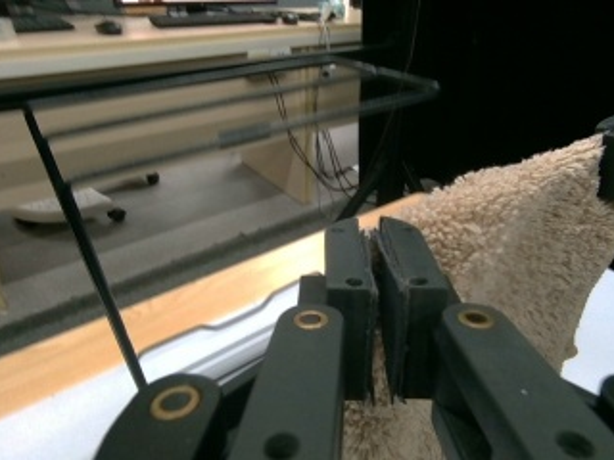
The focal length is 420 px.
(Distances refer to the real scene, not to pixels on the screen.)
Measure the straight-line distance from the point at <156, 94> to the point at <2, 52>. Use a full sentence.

As the crow flies, the point at <156, 94> to the point at <2, 52> is 0.379 metres.

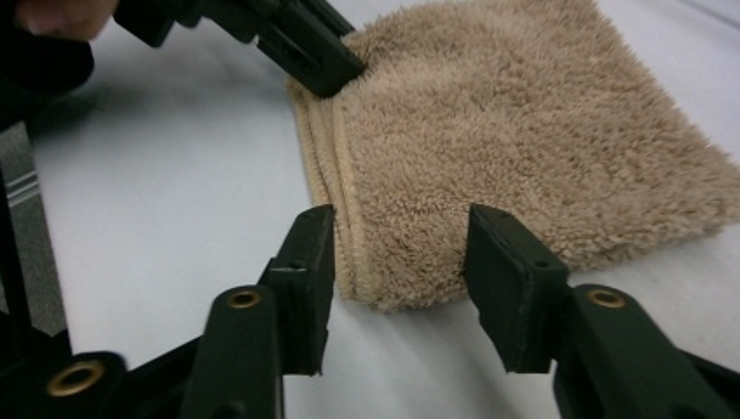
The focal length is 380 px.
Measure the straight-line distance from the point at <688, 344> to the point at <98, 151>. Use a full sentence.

As the crow flies, the point at <688, 344> to the point at <98, 151> is 0.239 metres.

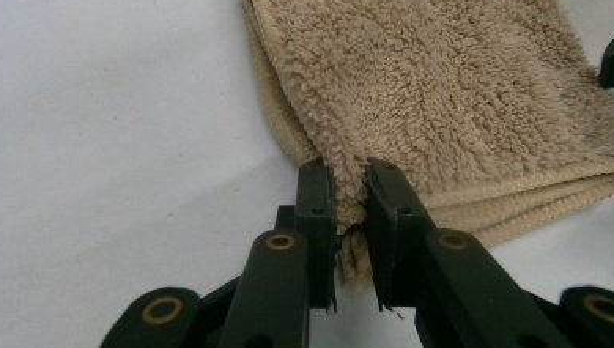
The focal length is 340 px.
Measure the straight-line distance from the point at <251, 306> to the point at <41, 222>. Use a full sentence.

As the crow flies, the point at <251, 306> to the point at <41, 222> is 0.083 metres.

